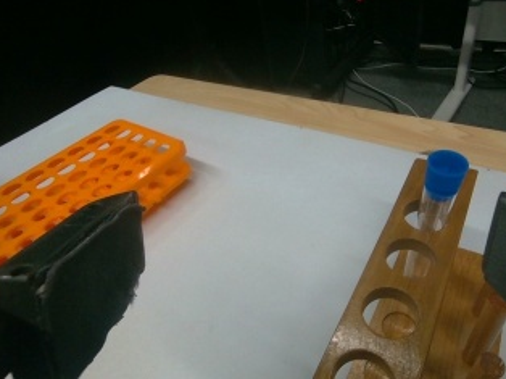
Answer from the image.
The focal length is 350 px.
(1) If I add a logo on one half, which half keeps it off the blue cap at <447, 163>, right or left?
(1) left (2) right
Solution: (1)
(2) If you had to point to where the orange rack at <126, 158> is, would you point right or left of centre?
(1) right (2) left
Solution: (2)
